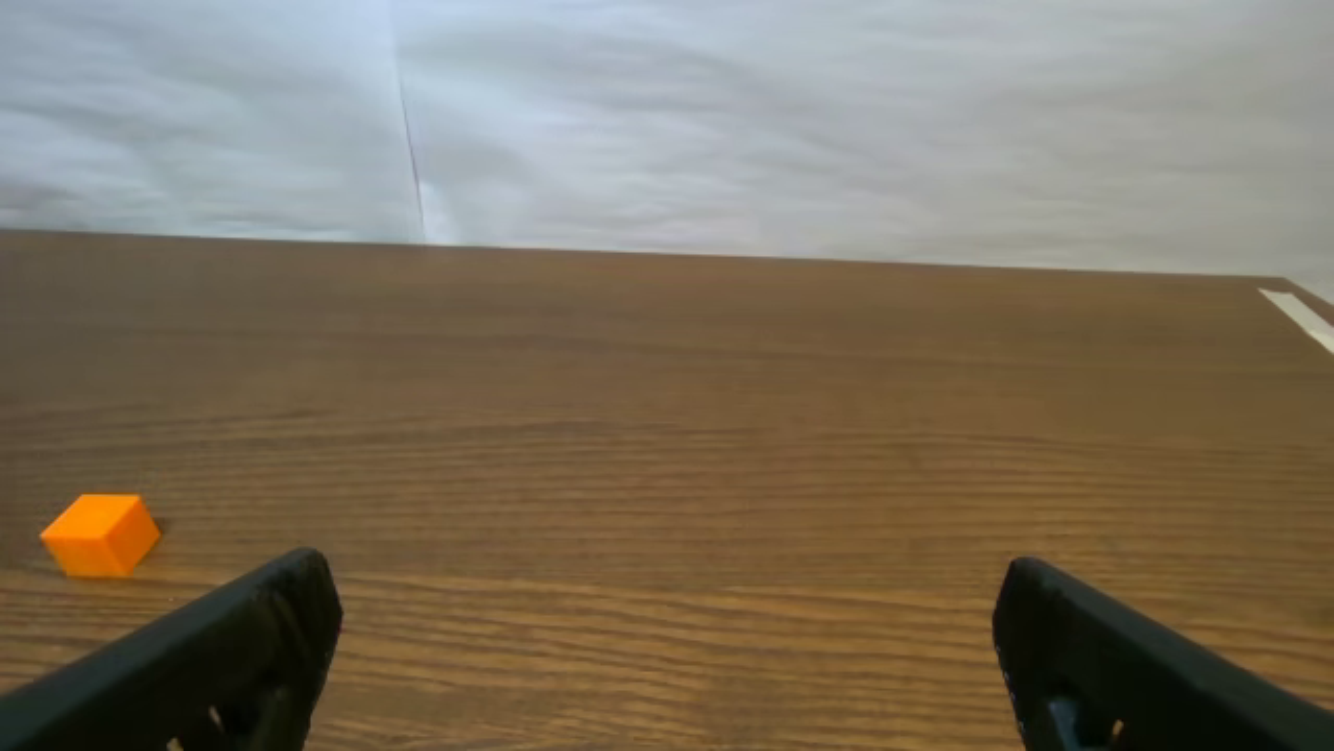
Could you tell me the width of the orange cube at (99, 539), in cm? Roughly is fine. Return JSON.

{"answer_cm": 4}

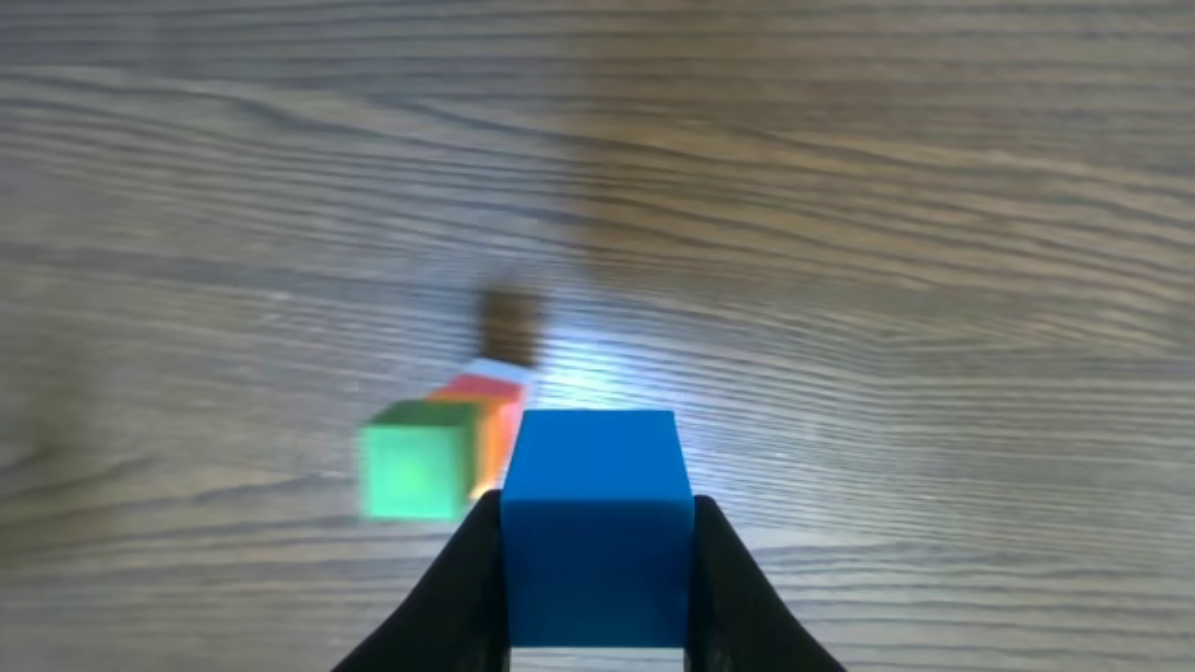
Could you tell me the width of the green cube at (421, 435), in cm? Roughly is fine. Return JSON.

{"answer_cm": 3}

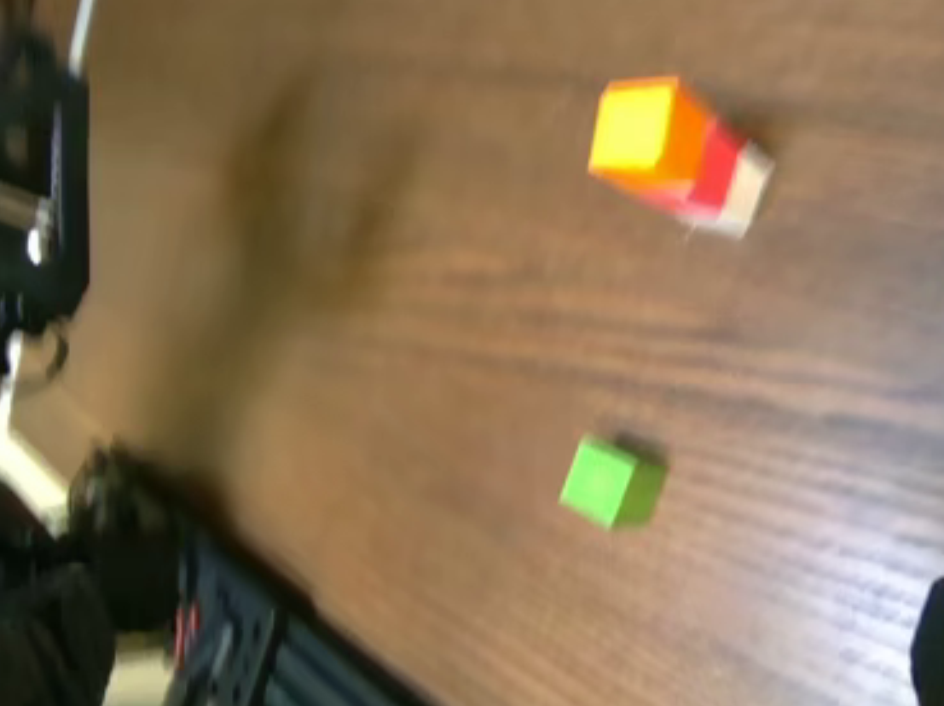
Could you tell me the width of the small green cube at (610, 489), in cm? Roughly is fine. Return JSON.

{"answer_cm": 3}

